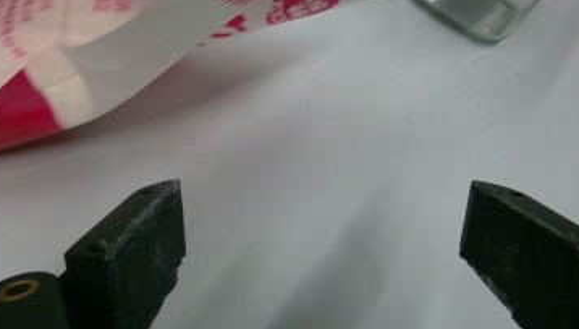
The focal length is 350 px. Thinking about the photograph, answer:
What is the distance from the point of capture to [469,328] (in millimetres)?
133

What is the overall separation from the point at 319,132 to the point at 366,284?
7.3cm

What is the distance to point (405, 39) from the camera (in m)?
0.218

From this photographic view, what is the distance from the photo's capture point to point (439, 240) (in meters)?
0.150

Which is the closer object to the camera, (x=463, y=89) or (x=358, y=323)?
(x=358, y=323)

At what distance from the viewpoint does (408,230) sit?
0.490ft

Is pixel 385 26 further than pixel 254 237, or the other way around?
pixel 385 26

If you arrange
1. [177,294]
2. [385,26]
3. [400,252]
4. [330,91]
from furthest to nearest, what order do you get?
1. [385,26]
2. [330,91]
3. [400,252]
4. [177,294]

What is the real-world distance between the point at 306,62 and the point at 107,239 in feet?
0.503

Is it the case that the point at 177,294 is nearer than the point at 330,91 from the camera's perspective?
Yes

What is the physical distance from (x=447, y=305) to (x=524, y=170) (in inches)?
3.48

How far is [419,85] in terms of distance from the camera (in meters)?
0.198

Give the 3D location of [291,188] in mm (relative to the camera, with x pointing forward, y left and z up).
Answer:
(152, -1, -11)

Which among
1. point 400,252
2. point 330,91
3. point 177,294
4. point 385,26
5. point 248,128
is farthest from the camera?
point 385,26

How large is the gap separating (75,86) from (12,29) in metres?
0.021

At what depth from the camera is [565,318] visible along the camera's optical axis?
0.065 metres

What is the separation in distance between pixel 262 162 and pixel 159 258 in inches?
3.25

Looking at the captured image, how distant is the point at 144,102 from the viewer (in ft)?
0.538

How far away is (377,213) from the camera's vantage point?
15.2 cm

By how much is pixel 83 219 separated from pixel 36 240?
16 millimetres

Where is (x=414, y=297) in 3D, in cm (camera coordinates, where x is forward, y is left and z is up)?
(13.6, -4.9, -5.2)

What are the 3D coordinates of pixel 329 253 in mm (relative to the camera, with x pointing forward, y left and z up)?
(139, -16, -36)

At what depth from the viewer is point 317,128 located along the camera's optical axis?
171mm
